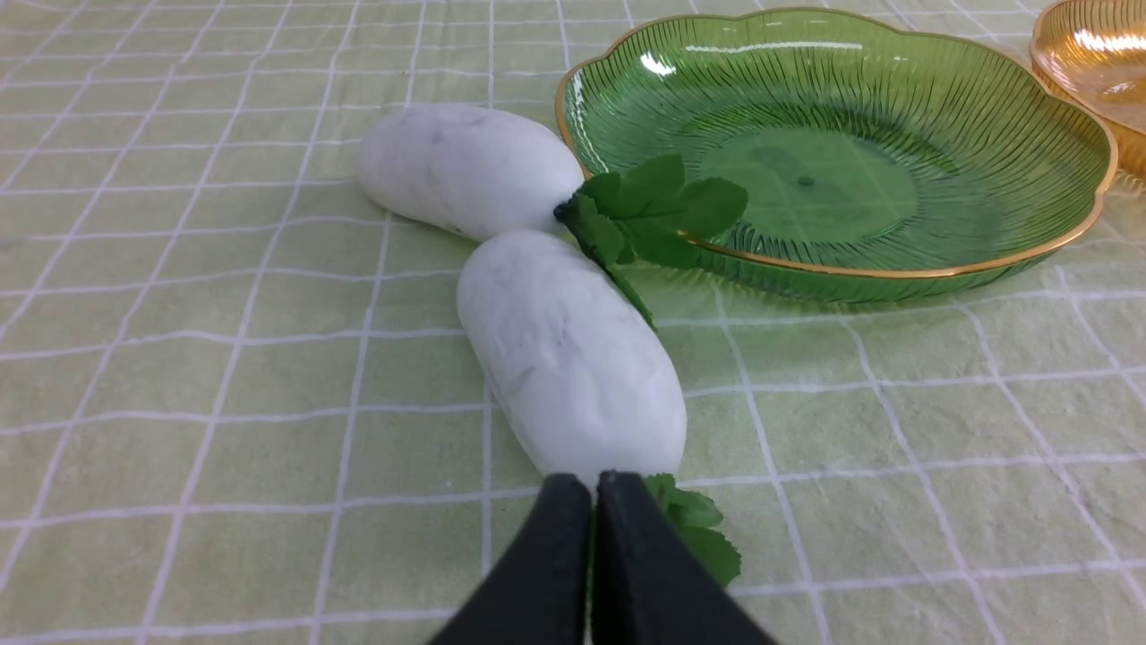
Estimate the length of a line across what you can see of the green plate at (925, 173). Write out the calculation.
Physical size ≈ 23.3 cm
Opposite edges: (557, 95), (1097, 218)
Size in pixels = sqrt((1097 - 557)^2 + (218 - 95)^2) = 554 px
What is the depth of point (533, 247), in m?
0.28
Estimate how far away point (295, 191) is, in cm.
39.6
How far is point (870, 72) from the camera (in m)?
0.45
